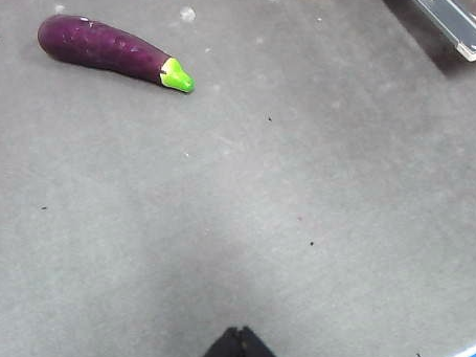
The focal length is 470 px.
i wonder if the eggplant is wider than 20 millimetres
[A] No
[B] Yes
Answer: B
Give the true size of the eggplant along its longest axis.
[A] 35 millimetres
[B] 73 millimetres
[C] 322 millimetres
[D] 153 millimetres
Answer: D
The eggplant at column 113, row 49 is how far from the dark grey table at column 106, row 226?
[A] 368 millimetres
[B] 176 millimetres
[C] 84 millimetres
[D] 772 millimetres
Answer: B
